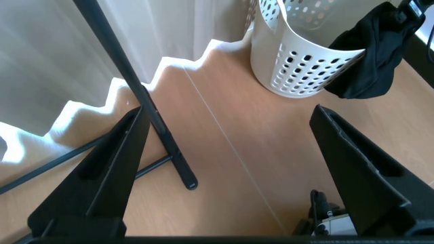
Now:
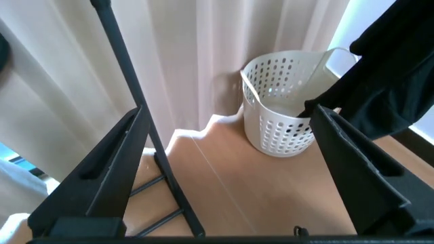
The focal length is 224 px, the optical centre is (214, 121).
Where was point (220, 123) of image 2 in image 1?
[219, 51]
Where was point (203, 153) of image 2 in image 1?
[198, 89]
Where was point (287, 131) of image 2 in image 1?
[314, 67]
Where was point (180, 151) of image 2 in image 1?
[169, 85]
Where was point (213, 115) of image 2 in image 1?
[211, 40]
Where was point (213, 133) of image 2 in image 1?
[211, 64]
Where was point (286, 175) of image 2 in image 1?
[296, 120]
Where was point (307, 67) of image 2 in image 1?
out of view
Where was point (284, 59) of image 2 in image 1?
out of view
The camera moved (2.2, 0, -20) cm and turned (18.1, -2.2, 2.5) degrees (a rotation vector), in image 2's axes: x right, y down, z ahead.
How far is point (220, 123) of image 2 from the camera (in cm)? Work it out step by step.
Same point in image 1: (219, 51)
Lens distortion: small
With the camera's turn undone = (219, 51) rotated by (-18.1, 2.2, -2.5) degrees = (226, 124)
Disparity in x = 226 - 220 = 6 px, too small to triangulate
Estimated depth: about 112.8 cm
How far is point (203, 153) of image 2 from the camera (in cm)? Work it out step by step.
Same point in image 1: (198, 89)
Lens distortion: small
With the camera's turn undone = (198, 89) rotated by (-18.1, 2.2, -2.5) degrees = (207, 161)
Disparity in y = 161 - 153 = 8 px, too small to triangulate
Estimated depth: about 102.0 cm
